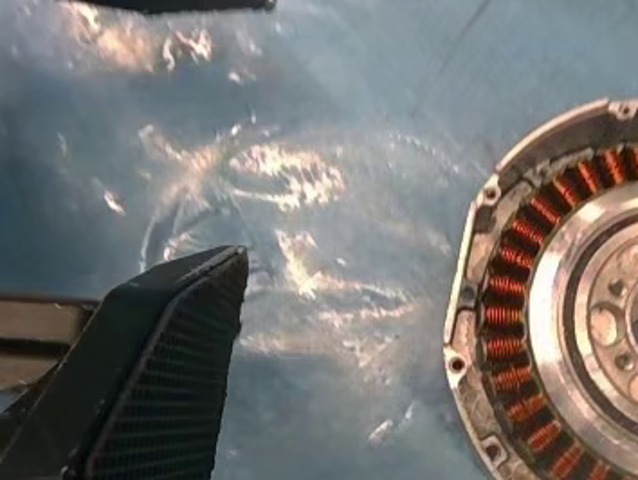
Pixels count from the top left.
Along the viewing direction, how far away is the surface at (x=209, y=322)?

I'd estimate 9 centimeters.

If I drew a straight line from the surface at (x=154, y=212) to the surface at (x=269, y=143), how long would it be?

It comes to 3 centimeters.

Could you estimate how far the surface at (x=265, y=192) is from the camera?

The surface at (x=265, y=192) sits about 18 centimeters away.

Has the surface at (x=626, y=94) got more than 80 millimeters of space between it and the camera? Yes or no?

yes

